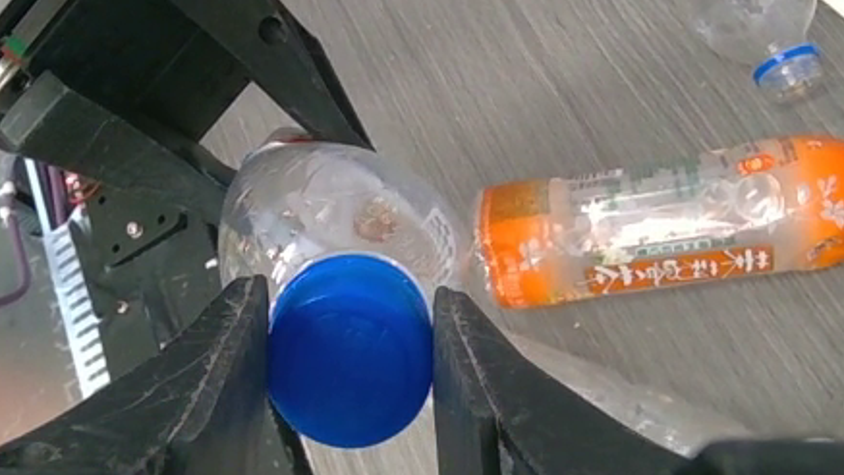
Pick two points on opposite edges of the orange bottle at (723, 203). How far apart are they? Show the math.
Actual size ~ 5.9 cm
Endpoints: (716, 150), (734, 277)
Size in pixels = sqrt((734 - 716)**2 + (277 - 150)**2) = 128 px
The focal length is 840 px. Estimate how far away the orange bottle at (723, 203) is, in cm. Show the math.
Depth = focal length * actual size / size in pixels = 840 * 5.9 / 128 = 38.7 cm
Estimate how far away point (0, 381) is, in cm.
59.0
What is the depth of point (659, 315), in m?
0.426
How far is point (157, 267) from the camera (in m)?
0.560
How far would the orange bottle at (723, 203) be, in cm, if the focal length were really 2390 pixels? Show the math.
Depth = focal length * actual size / size in pixels = 2390 * 5.9 / 128 = 110.2 cm
